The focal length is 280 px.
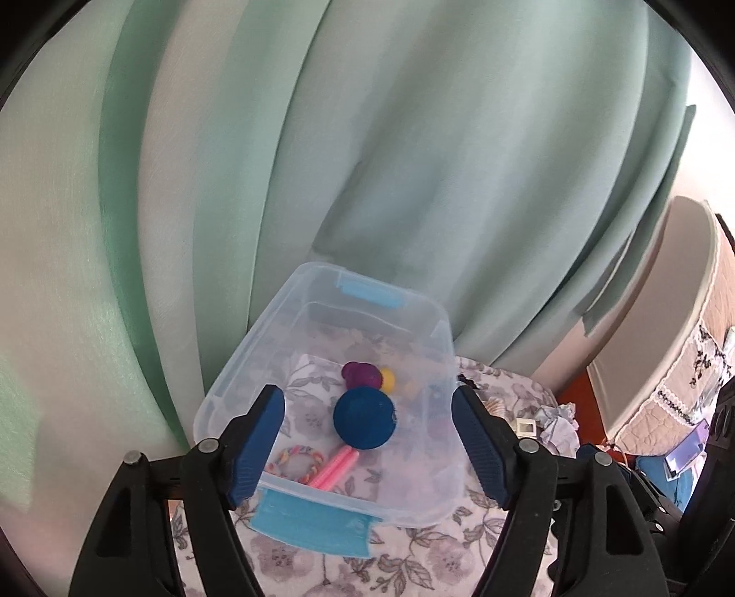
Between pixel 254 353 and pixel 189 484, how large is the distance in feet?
0.679

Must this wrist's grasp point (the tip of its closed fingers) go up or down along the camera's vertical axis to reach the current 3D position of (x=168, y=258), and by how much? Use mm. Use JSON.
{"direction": "up", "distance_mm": 81}

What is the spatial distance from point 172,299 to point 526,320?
20.27 inches

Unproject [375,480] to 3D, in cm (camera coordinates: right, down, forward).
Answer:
(1.2, 21.6, 32.5)

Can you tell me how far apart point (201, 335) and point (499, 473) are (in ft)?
1.338

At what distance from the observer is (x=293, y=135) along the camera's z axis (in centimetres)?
29.6

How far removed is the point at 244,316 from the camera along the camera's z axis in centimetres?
44.4

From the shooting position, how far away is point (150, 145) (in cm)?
12.5

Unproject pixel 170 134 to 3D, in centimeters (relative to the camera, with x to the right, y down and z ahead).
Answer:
(-13.6, -12.5, 13.0)

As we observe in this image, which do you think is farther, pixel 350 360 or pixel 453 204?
pixel 350 360

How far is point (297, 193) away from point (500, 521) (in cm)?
54.9

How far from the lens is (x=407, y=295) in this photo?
1.292 ft

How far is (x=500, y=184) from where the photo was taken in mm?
321

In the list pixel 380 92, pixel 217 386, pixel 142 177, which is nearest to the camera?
pixel 142 177

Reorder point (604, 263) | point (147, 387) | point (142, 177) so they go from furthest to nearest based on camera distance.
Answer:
point (604, 263), point (147, 387), point (142, 177)

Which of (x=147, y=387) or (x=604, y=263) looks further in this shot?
(x=604, y=263)

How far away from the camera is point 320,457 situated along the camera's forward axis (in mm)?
331

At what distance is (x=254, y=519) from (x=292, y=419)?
21.4 cm

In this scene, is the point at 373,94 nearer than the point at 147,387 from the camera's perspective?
No

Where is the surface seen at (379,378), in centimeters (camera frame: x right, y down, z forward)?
(1.9, 9.2, 40.4)

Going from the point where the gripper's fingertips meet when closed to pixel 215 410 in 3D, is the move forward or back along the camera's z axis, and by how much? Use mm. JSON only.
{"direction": "forward", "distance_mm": 56}

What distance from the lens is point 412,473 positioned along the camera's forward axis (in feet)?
1.123

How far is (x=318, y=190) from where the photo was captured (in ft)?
1.159

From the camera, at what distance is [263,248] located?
39.7 centimetres

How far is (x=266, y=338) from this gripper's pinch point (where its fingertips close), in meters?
0.183

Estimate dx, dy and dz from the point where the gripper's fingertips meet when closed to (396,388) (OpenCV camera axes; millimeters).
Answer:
(45, 77, 289)

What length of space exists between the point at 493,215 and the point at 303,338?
0.352 meters
